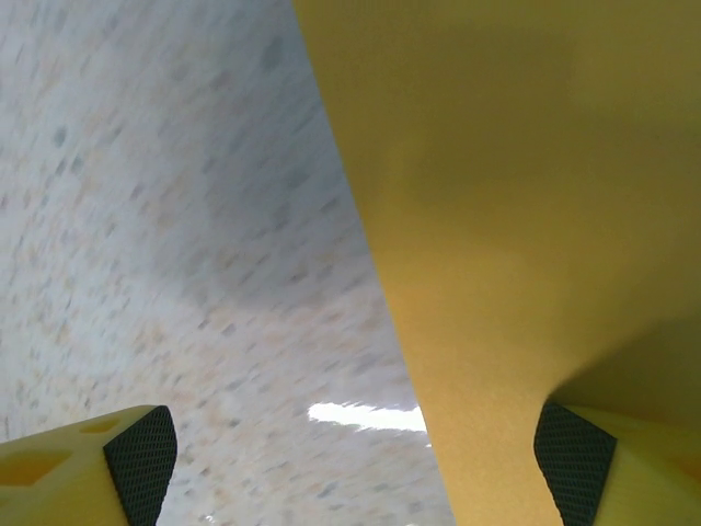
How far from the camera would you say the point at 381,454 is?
0.111 m

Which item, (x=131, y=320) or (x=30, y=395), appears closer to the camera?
(x=131, y=320)

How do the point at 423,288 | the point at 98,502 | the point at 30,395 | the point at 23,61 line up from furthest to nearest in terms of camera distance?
1. the point at 30,395
2. the point at 23,61
3. the point at 423,288
4. the point at 98,502

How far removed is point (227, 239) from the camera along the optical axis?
0.110 metres

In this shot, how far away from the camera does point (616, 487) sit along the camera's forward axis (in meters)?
0.067

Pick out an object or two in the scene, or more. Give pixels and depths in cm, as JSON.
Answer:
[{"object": "speckled table", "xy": [164, 219], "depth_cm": 11.5}]

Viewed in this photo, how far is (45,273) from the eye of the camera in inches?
5.56

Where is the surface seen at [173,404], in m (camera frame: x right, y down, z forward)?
(-0.057, 0.044, 0.136)

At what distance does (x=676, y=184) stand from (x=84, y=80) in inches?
5.36

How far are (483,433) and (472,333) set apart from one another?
2.5 centimetres

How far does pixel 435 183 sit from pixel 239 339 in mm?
68

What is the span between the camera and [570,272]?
8.2 centimetres

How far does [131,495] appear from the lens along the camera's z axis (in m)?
0.076

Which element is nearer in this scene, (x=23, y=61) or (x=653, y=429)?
(x=653, y=429)

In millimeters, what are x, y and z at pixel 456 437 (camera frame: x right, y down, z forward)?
(25, 41, 102)

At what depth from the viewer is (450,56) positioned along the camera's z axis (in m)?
0.079

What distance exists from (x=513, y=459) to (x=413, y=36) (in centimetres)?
9.3

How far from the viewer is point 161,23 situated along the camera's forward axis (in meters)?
0.099
